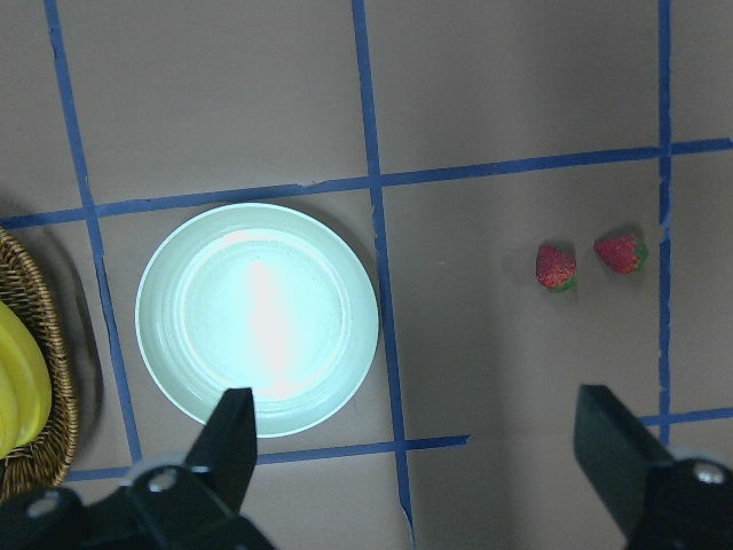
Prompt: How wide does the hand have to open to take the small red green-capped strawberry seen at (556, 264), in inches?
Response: ~1.2 in.

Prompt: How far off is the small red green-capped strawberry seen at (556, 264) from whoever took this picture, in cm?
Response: ~43.1 cm.

